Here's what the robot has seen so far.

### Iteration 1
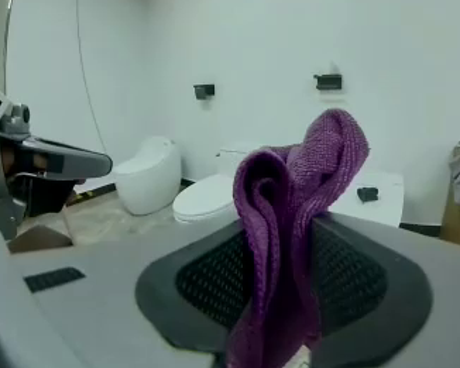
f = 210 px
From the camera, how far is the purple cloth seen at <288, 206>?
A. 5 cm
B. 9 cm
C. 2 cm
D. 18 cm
B

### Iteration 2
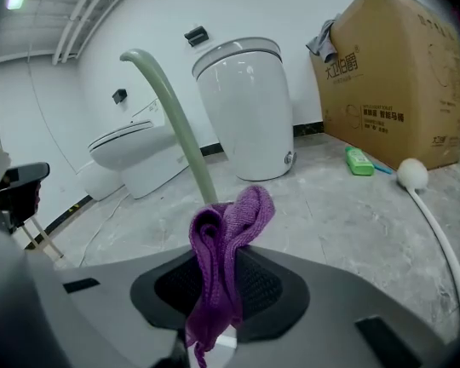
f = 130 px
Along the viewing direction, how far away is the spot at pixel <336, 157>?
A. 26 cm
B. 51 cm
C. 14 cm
B
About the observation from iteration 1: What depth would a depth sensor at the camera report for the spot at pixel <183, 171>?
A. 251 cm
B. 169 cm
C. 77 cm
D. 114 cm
A
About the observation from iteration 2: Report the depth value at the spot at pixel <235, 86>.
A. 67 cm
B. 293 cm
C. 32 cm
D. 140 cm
C
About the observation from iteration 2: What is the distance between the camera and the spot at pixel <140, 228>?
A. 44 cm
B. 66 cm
A
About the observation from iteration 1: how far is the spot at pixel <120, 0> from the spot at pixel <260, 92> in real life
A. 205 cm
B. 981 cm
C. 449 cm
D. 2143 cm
A
